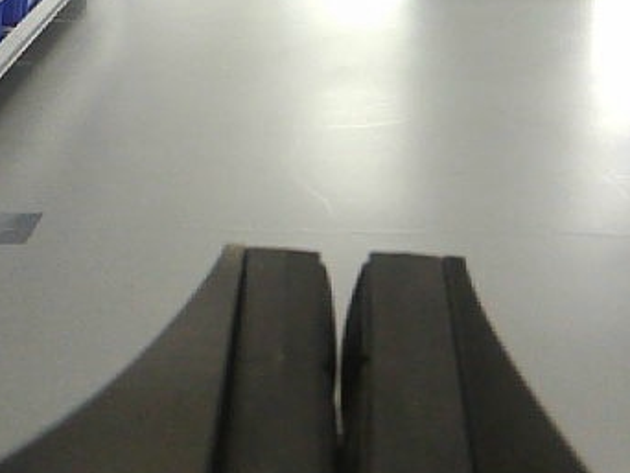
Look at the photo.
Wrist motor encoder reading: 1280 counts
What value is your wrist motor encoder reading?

1280 counts

quick q: the surface at 590,72 farther from cam than the floor located at 520,137?

Yes.

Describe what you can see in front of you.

Two dark gripper fingers point forward over a smooth, shiny grey surface with bright light reflections and a few scratch-like marks. A dark grey patch is at the left edge, and something blue behind a pale rail shows in the top left corner. No object is between the fingers.

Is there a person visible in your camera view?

No, there is no person in view.

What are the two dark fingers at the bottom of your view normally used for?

Gripping and holding objects.

